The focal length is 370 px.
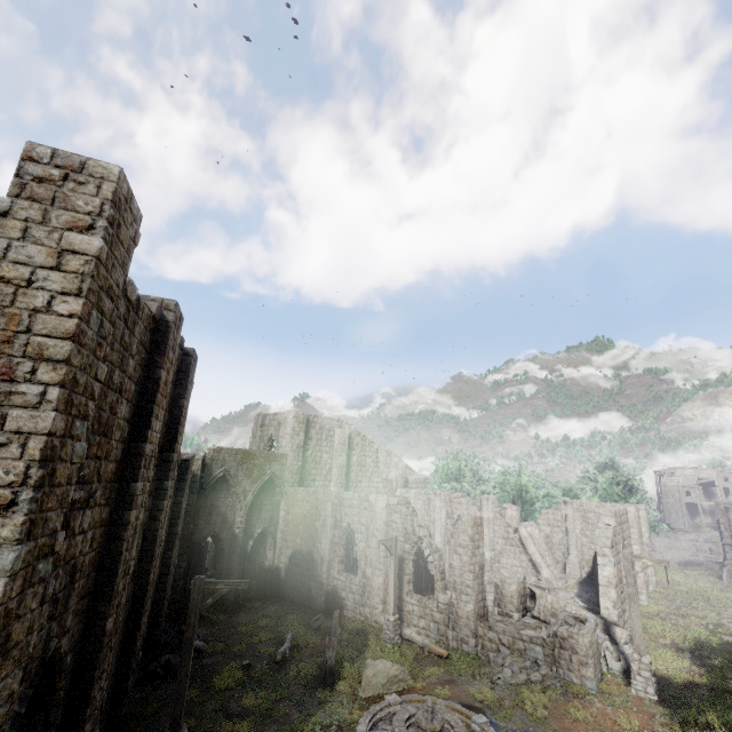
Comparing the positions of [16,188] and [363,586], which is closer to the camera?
[16,188]

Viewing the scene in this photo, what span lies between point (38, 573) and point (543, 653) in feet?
58.3

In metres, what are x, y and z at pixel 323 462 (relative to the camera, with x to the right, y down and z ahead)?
(-3.70, 8.33, 31.55)

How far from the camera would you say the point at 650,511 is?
105 feet

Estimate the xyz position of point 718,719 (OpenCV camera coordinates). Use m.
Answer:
(11.46, 11.50, 11.89)

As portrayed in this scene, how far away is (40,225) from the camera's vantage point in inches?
212

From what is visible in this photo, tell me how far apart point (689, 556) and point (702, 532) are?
8.85 m

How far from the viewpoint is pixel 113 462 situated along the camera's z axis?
8.51m

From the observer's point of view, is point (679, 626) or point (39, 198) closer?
point (39, 198)

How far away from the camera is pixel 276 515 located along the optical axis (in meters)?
27.4

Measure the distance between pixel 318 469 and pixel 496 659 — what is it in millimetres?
18796

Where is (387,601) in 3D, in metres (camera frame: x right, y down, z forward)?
(1.17, 13.02, 20.28)

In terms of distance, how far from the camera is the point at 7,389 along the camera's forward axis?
190 inches

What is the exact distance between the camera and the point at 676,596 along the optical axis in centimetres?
2550

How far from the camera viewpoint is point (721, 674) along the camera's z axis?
15211mm

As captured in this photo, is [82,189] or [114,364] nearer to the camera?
[82,189]

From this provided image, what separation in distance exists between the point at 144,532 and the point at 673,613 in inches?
1159

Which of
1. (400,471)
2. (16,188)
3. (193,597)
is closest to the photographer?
(16,188)

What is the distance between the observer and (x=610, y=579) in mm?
19359

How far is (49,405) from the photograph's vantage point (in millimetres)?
4934

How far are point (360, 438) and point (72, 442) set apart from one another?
101 feet

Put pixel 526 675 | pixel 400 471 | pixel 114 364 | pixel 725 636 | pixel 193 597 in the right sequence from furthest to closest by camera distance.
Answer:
pixel 400 471
pixel 725 636
pixel 526 675
pixel 193 597
pixel 114 364

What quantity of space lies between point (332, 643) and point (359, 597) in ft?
24.5
